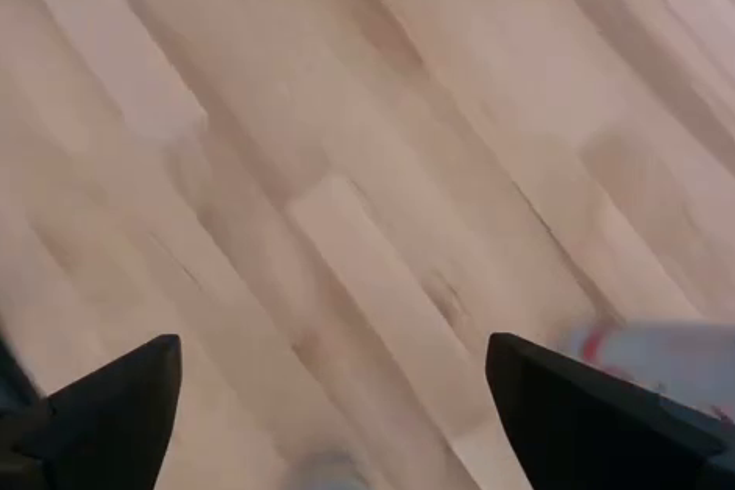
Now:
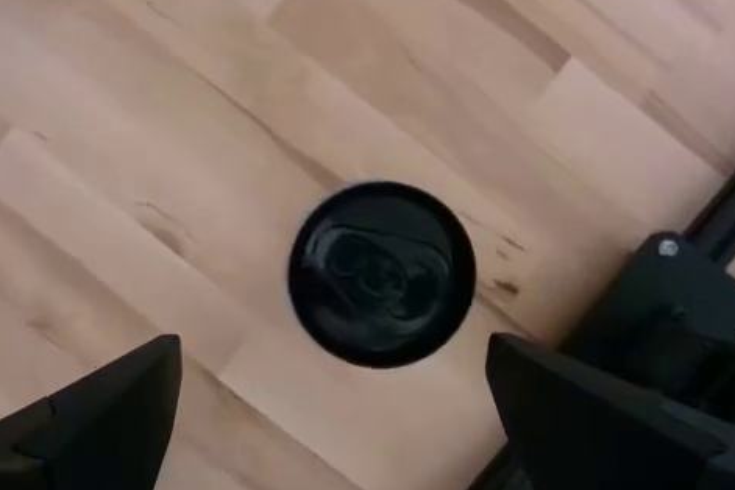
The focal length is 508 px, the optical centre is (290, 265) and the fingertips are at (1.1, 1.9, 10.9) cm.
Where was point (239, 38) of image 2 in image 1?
[551, 159]
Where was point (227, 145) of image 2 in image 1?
[517, 243]
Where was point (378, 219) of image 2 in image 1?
out of view
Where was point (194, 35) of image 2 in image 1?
[515, 145]
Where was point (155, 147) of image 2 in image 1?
[456, 226]
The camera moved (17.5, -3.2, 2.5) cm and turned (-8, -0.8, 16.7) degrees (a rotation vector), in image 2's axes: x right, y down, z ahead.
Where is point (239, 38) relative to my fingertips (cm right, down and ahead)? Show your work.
Match in image 1: (551, 159)
Lens distortion: small
Corrected for the turn = (551, 159) rotated by (8, 0.8, -16.7) degrees = (519, 5)
Shift in x = 519 − 239 = 280 px
Pixels from centre = 519 − 290 = 229 px
Depth = (focal length × move right − pixels from centre × move ahead) / shift = (508 × 17.5 − 229 × 2.5) / 280 = (8890 − 572.5) / 280 = 8317.5 / 280 = 29.7 cm
Right of the camera = (x − centre x) × depth / focal length = (239 − 290) × 29.7 / 508 = -3.0 cm
Down from the camera = (y − centre y) × depth / focal length = (38 − 265) × 29.7 / 508 = -13.3 cm
Offset = (right, down, depth) − fingertips = (-3.0, -13.3, 29.7) − (1.1, 1.9, 10.9) = (-4.1, -15.2, 18.8) cm
Would closing now pinch that exact spot? no
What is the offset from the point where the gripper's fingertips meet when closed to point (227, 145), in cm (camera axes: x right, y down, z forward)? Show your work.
Match in image 1: (517, 243)
Lens distortion: small
Corrected for the turn = (517, 243) rotated by (8, 0.8, -16.7) degrees = (504, 104)
Shift in x = 504 − 227 = 277 px
Pixels from centre = 504 − 290 = 214 px
Depth = (focal length × move right − pixels from centre × move ahead) / shift = (508 × 17.5 − 214 × 2.5) / 277 = (8890 − 535) / 277 = 8355 / 277 = 30.2 cm
Right of the camera = (x − centre x) × depth / focal length = (227 − 290) × 30.2 / 508 = -3.7 cm
Down from the camera = (y − centre y) × depth / focal length = (145 − 265) × 30.2 / 508 = -7.1 cm
Offset = (right, down, depth) − fingertips = (-3.7, -7.1, 30.2) − (1.1, 1.9, 10.9) = (-4.8, -9.0, 19.3) cm
Would closing now pinch that exact spot? no
